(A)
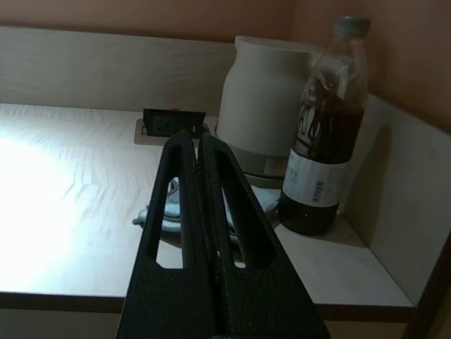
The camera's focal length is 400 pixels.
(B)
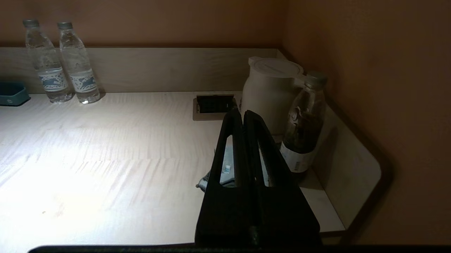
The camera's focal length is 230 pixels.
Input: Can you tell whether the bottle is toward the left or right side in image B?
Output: left
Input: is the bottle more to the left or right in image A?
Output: right
